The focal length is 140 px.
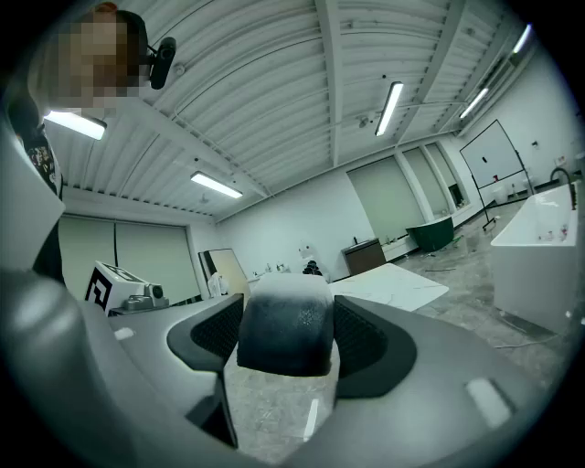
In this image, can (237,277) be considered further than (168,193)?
Yes

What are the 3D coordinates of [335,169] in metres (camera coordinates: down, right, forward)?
(-1.633, 1.195, 3.432)

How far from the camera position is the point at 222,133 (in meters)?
1.595

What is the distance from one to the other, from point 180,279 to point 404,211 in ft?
19.259

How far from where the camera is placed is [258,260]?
12.481ft

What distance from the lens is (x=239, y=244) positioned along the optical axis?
13.132ft

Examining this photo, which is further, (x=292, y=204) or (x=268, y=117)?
(x=292, y=204)

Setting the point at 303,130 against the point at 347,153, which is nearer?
the point at 303,130

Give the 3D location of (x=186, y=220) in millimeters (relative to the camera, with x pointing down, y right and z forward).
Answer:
(-260, -2790, 3186)

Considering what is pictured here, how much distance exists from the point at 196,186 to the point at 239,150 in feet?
4.100

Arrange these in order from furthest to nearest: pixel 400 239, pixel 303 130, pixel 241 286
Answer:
pixel 241 286 → pixel 400 239 → pixel 303 130

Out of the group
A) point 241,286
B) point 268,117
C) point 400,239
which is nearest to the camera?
point 268,117

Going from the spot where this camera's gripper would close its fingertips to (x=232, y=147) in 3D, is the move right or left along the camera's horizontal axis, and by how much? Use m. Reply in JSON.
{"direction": "left", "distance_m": 0.929}

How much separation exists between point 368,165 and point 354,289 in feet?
12.088

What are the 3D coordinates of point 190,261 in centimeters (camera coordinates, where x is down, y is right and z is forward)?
(84.5, -270.3, 319.2)

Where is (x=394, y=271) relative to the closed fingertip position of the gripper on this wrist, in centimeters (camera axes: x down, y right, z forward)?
(23.1, 71.2, 69.0)

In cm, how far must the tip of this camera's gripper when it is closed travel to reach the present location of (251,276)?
409.6

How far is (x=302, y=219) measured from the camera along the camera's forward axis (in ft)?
11.696

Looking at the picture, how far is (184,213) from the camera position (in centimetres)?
313.5

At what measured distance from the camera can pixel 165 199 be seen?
236.2 centimetres

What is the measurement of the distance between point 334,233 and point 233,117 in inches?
119.90

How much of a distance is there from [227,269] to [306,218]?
2.533 metres

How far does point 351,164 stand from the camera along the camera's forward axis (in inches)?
130.99

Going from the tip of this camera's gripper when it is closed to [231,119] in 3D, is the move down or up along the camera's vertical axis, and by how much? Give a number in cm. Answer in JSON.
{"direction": "up", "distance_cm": 150.6}

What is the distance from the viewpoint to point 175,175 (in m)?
1.915

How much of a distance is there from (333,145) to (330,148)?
0.243 m

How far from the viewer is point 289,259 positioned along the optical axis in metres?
3.574
